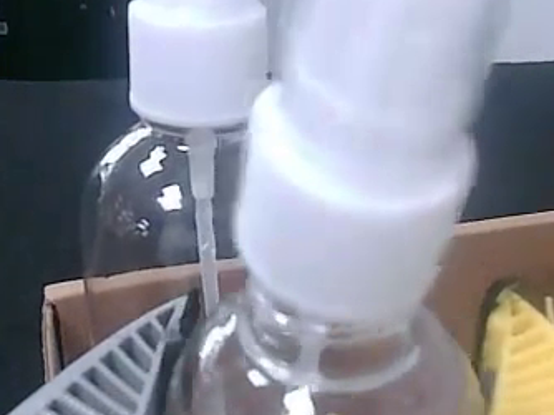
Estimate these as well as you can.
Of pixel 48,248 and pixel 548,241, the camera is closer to pixel 548,241.
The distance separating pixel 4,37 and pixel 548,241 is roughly 1746 mm.
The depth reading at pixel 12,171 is 350 mm.
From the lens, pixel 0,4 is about 1728 mm away.
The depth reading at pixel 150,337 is 114 mm.
